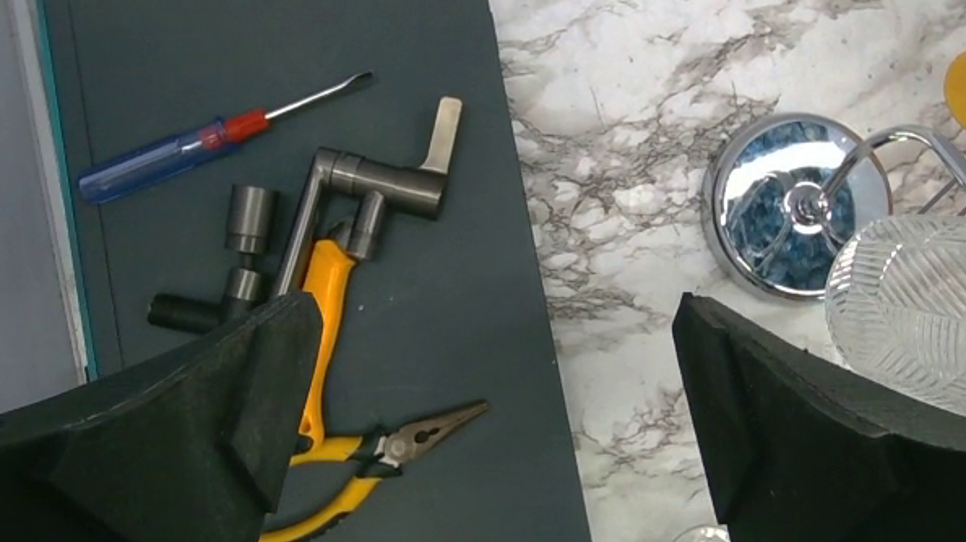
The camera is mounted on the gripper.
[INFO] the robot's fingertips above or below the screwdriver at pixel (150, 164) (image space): below
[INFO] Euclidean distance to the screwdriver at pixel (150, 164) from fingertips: 34 centimeters
